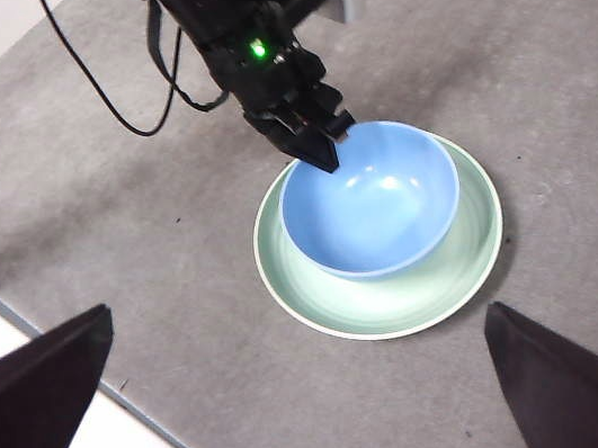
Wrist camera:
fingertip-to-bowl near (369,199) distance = 0.324 metres
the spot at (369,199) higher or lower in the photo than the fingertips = higher
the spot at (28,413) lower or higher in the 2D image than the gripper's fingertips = lower
